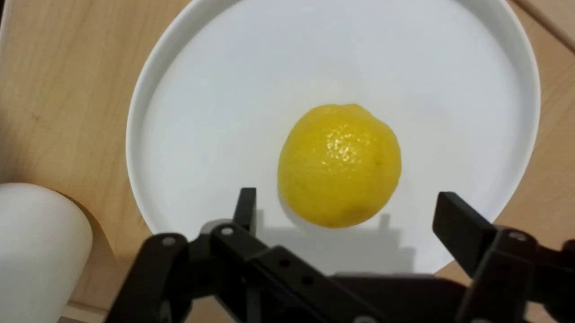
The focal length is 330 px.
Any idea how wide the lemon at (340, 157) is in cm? 6.6 centimetres.
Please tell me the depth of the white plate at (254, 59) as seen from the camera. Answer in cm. 18.6 centimetres.
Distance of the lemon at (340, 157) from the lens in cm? 16.8 centimetres.
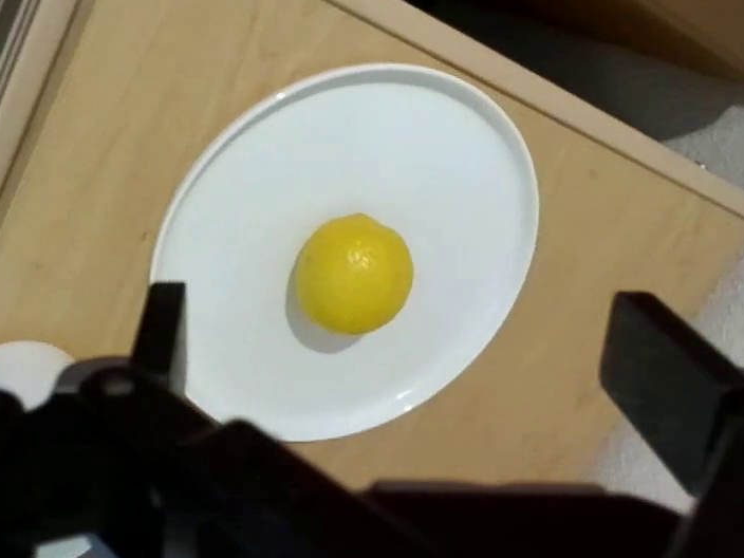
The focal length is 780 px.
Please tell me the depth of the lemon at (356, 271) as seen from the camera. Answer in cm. 43.8 centimetres.
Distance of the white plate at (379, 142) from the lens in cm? 46.1 centimetres.
